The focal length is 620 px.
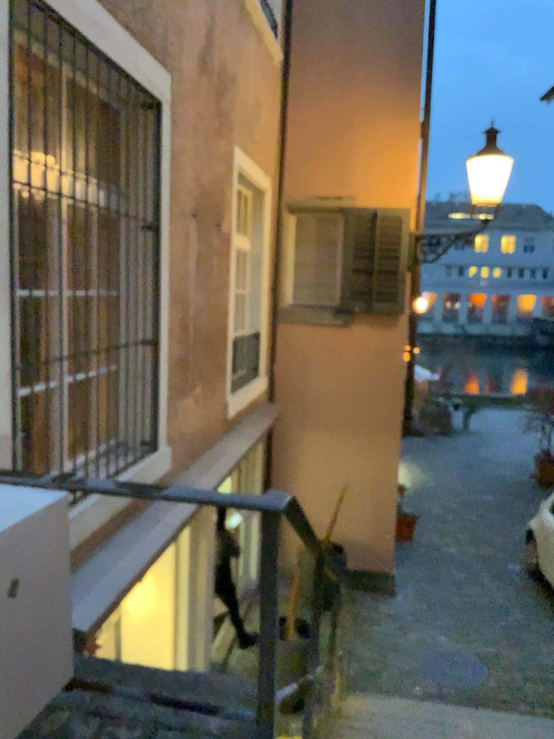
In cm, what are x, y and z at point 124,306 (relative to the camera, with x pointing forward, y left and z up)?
(341, 83, 30)

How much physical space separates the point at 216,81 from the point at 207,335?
1.92 meters

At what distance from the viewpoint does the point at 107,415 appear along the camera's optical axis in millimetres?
3268

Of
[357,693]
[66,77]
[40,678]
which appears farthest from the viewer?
[357,693]

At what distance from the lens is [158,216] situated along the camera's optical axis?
381 cm

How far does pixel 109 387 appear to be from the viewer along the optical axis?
327 cm

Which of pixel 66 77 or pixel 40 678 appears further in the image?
pixel 66 77

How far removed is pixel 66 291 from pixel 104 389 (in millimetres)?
589

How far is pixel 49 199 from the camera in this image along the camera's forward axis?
254cm

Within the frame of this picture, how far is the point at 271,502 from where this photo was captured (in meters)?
1.18

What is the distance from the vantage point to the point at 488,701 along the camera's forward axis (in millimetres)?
4023

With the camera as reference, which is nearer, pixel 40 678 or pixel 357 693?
pixel 40 678

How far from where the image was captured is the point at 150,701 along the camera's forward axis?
1.98 metres

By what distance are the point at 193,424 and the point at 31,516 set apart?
11.9 feet

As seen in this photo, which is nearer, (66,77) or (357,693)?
(66,77)

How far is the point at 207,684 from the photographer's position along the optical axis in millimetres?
2021

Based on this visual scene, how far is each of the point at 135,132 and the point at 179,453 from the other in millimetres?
2177

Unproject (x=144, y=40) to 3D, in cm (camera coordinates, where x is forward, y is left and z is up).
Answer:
(339, 72, 174)

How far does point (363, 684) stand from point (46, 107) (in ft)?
13.0

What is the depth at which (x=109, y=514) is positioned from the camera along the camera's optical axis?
3363 millimetres

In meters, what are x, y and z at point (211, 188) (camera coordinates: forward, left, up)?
(4.83, 0.50, 1.34)

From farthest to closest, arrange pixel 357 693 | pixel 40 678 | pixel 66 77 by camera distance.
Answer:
1. pixel 357 693
2. pixel 66 77
3. pixel 40 678

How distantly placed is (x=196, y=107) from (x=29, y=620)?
3.93 m
